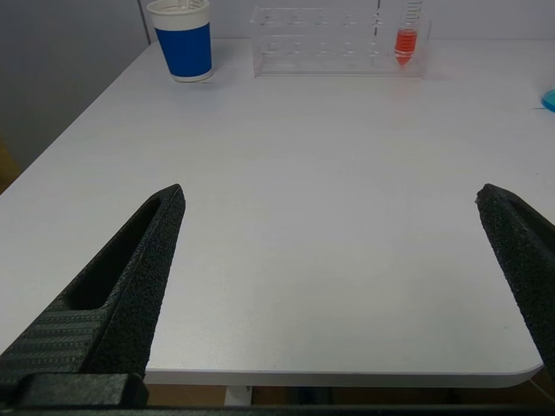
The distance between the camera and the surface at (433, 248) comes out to 27.1 cm.
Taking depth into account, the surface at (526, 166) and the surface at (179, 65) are 43.3 cm apart.
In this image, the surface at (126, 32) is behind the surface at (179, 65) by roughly 20.0 cm.
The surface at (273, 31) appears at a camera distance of 51.7 cm.
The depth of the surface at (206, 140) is 40.4 cm.
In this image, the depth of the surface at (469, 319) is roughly 22.6 cm.
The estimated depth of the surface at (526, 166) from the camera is 34.1 cm.
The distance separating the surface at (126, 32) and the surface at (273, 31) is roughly 34.4 cm.
